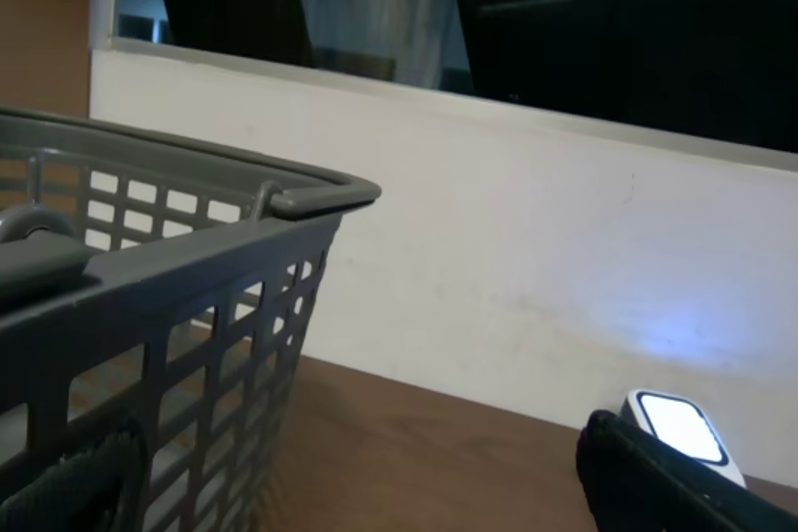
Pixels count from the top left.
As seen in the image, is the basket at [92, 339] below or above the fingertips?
In the image, the basket at [92, 339] is above the fingertips.
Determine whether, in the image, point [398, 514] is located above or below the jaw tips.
Point [398, 514] appears below the jaw tips in the image.
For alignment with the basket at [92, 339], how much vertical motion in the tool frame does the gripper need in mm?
Shift 20 mm up to line up.
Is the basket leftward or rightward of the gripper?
Going by the photo, left.
